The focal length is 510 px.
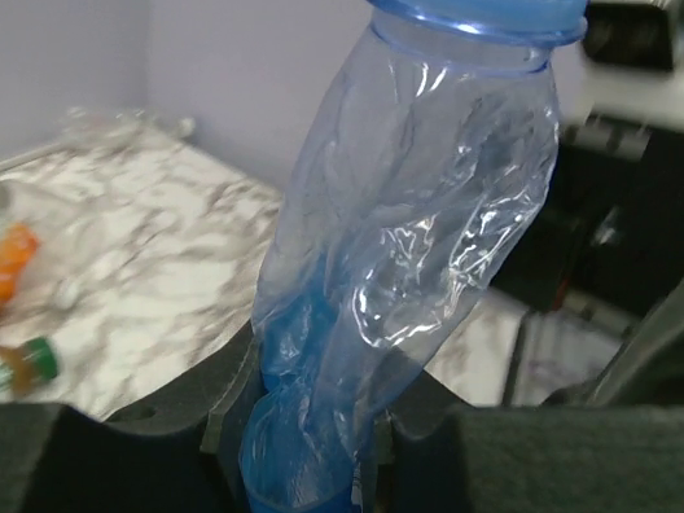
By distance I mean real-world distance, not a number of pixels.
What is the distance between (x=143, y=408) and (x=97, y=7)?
81.5cm

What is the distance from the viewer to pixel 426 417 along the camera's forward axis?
73 millimetres

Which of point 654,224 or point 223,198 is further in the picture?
point 223,198

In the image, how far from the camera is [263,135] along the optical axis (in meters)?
0.806

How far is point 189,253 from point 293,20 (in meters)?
0.356

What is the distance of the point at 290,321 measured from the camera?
0.344 ft

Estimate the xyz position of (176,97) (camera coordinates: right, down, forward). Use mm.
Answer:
(-274, -263, 837)

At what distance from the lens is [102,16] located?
737 mm

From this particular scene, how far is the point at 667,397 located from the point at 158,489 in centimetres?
17.2

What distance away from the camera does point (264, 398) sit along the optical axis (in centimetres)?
10.4

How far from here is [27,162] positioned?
2.321 ft

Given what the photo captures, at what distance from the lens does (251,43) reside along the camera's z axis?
0.748 metres

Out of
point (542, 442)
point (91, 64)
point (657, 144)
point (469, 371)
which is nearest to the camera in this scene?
point (542, 442)

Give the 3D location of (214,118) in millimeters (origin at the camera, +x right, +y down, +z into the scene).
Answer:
(-208, -225, 826)

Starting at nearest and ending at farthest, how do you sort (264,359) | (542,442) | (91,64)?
(542,442) → (264,359) → (91,64)

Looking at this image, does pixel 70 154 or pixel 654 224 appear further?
pixel 70 154

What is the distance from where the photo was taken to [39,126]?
2.428 feet

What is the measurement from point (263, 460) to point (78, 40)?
0.803m

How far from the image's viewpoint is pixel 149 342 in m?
0.550

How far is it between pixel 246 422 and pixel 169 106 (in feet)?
2.808

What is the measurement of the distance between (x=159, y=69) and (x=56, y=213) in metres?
0.314

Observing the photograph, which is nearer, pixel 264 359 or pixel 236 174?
pixel 264 359

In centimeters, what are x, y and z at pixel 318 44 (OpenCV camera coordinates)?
(-3.4, -29.8, 71.2)
